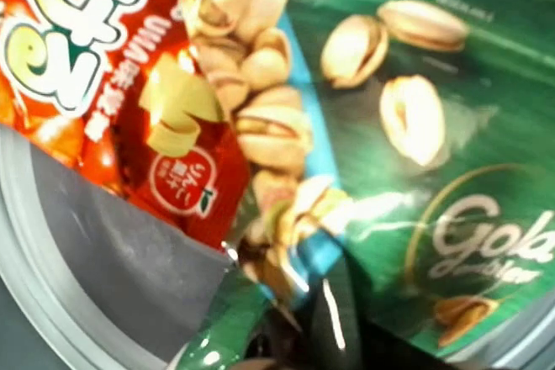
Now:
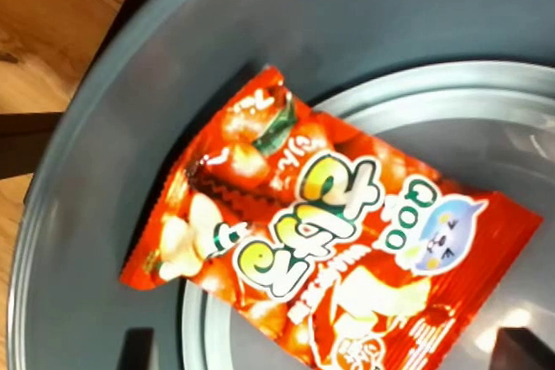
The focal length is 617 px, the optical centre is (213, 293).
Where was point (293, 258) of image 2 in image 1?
[74, 47]
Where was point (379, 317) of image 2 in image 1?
[202, 125]
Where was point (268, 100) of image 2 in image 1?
out of view
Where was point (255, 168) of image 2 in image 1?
out of view
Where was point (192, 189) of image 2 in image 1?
out of view
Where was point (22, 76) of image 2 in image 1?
out of view
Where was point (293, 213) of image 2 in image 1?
out of view
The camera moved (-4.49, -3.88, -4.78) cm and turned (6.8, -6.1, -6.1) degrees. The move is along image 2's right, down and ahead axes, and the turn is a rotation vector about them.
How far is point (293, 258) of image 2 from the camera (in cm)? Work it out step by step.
Match in image 1: (74, 47)
Lens distortion: small
With the camera's turn undone = (74, 47) rotated by (-6.8, 6.1, 6.1) degrees = (167, 122)
Parallax in y = 122 - 258 = -136 px
Pixels from centre = 122 - 293 = -171 px
Depth = (focal length × move down - pixels from centre × move ahead) / parallax = (617 × (-3.88) - (-171) × (-4.78)) / (-136) = (-2393.96 - 817.38) / (-136) = -3211.34 / (-136) = 23.6 cm
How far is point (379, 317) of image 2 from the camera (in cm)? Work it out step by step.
Match in image 1: (202, 125)
Lens distortion: small
With the camera's turn undone = (202, 125) rotated by (-6.8, 6.1, 6.1) degrees = (281, 204)
Parallax in y = 204 - 317 = -113 px
Pixels from centre = 204 - 293 = -89 px
Depth = (focal length × move down - pixels from centre × move ahead) / parallax = (617 × (-3.88) - (-89) × (-4.78)) / (-113) = (-2393.96 - 425.42) / (-113) = -2819.38 / (-113) = 25.0 cm
